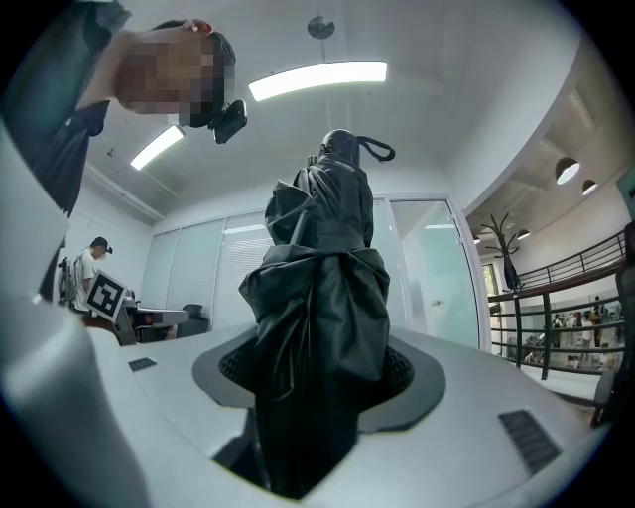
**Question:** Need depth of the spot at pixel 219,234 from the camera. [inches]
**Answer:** approx. 72.6 in

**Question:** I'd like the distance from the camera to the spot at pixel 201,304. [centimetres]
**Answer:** approx. 155.5 cm

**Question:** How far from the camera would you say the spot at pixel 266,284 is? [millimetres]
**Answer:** approx. 80 mm

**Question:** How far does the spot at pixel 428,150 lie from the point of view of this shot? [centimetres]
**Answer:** approx. 185.5 cm

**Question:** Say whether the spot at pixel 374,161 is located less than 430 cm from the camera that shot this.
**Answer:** yes

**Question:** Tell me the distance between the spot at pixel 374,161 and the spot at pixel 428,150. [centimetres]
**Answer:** approx. 105.3 cm

